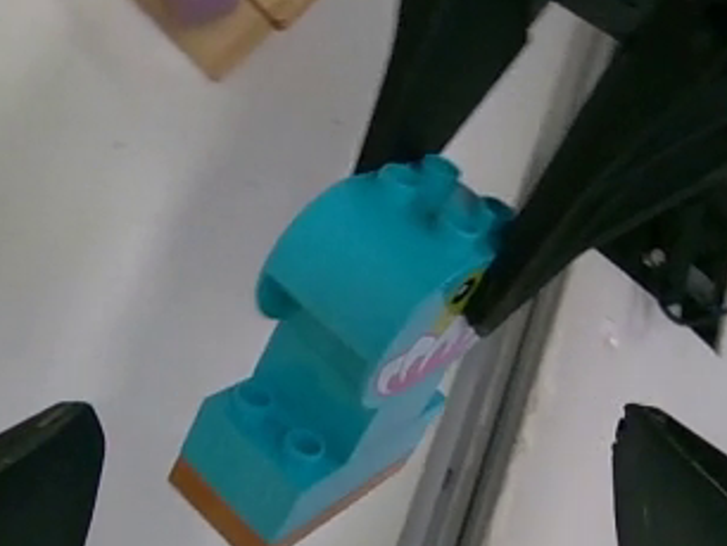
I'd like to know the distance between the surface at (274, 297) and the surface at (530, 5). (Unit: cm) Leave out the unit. 9.2
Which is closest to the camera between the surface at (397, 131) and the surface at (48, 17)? surface at (397, 131)
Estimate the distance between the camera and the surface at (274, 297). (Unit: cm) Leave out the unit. 19.5
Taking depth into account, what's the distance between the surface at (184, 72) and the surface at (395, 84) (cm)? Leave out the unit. 25.1
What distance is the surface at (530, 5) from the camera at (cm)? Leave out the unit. 22.1
